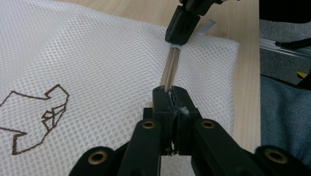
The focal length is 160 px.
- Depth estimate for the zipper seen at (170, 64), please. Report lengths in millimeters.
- 178 mm.
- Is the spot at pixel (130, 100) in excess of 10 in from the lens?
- Nope.
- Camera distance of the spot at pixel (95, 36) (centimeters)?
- 19.5 cm.
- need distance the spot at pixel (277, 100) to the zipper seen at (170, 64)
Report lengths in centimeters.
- 17.1 cm.
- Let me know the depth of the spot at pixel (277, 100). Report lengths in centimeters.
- 22.5 cm.
